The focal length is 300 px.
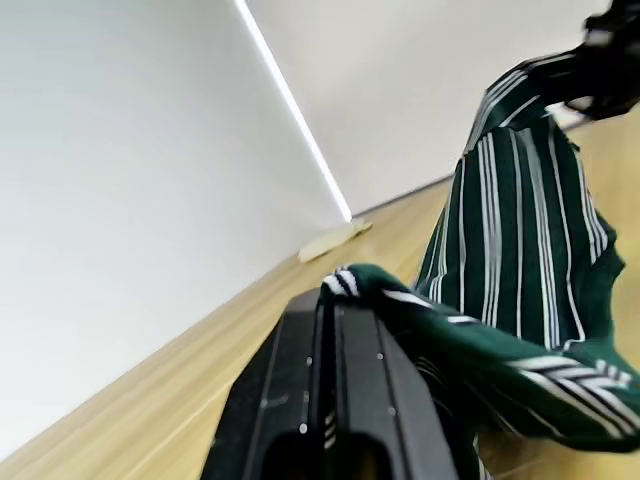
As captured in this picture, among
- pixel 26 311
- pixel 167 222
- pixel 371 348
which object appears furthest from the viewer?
pixel 167 222

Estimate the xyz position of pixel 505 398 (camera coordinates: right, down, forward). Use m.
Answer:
(0.055, 0.042, 0.091)

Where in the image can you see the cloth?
(519, 249)

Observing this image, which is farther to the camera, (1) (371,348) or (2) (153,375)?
(2) (153,375)

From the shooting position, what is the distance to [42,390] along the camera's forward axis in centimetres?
52.9

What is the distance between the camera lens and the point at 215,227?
2.615 ft

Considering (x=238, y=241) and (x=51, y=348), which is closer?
(x=51, y=348)

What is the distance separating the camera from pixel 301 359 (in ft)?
0.213

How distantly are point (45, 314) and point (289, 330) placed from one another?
68.9cm

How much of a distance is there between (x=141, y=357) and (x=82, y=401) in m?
0.118

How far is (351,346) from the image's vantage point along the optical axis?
0.218ft

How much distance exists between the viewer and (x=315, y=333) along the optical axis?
2.80 inches

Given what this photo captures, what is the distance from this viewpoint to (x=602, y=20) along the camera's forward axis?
193mm

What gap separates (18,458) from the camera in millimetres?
479

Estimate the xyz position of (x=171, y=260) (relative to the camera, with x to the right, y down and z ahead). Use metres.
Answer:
(-0.355, 0.003, 0.711)

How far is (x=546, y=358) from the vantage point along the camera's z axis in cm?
8.7

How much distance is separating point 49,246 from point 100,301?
0.439 feet

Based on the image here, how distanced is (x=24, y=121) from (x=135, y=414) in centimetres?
58.0
